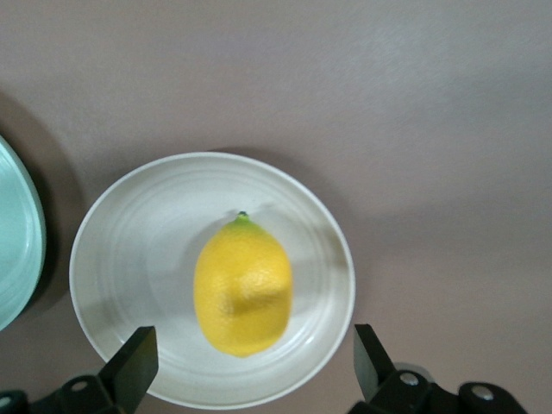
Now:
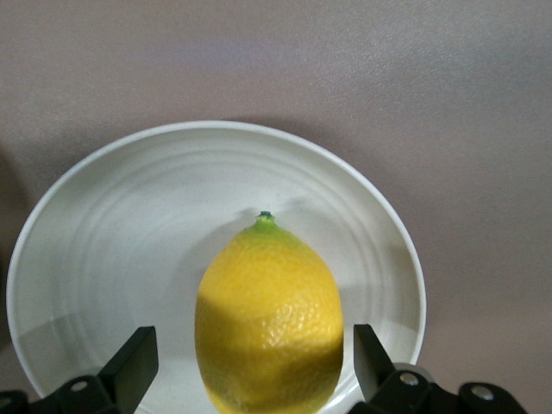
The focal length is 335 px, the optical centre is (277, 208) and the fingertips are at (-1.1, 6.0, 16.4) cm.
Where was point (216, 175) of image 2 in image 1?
[211, 186]
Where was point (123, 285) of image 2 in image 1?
[145, 263]
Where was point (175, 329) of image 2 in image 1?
[180, 294]
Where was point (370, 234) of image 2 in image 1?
[317, 228]
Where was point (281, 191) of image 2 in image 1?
[256, 197]
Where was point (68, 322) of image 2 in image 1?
[106, 288]
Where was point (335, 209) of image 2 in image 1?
[293, 210]
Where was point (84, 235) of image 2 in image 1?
[120, 226]
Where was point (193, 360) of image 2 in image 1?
[193, 317]
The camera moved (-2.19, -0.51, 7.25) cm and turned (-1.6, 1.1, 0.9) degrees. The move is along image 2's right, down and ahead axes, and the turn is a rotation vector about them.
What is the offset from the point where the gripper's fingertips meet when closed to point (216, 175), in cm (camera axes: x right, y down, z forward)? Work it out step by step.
In image 1: (211, 186)
Lens distortion: small, but the parallax is too slight for a reliable depth
Depth by eye ≈ 15.8 cm
Right of the camera = (x - centre x) * depth / focal length = (216 - 277) * 15.8 / 335 = -2.9 cm
Down from the camera = (y - centre y) * depth / focal length = (175 - 208) * 15.8 / 335 = -1.6 cm
From the fingertips = (right, down, depth) - fingertips = (-2.9, -1.6, 15.8) - (-1.1, 6.0, 16.4) = (-1.8, -7.6, -0.6) cm
Between the fingers? no
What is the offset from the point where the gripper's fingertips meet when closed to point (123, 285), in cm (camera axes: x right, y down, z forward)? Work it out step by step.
In image 1: (145, 263)
Lens distortion: small
Without the rotation = (145, 263) rotated by (1.6, -1.1, -0.9) degrees = (139, 256)
Parallax in y = 256 - 285 = -29 px
Pixels from centre = 256 - 208 = 48 px
Depth = (focal length * move down - pixels from centre * move ahead) / parallax = (335 * (-0.51) - 48 * 7.25) / (-29) = (-170.85 - 348) / (-29) = -518.85 / (-29) = 17.9 cm
Right of the camera = (x - centre x) * depth / focal length = (123 - 277) * 17.9 / 335 = -8.2 cm
Down from the camera = (y - centre y) * depth / focal length = (285 - 208) * 17.9 / 335 = 4.1 cm
From the fingertips = (right, down, depth) - fingertips = (-8.2, 4.1, 17.9) - (-1.1, 6.0, 16.4) = (-7.1, -1.9, 1.5) cm
Between the fingers? no
